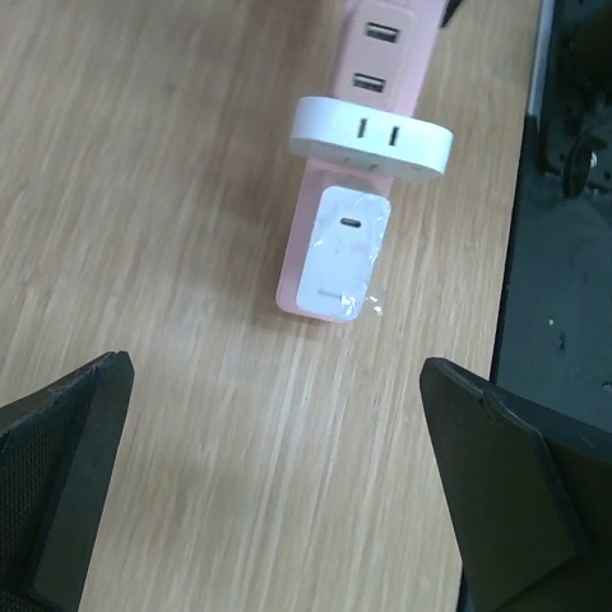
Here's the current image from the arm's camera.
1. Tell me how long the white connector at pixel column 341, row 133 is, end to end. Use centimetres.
It's 6.1 cm long.
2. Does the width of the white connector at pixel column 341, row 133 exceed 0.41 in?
Yes.
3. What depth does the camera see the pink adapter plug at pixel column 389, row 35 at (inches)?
I'd estimate 7.3 in.
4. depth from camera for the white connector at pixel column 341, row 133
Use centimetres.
Somewhere near 18.7 cm.
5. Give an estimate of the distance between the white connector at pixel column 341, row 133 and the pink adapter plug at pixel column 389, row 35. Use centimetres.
I get 4.1 cm.
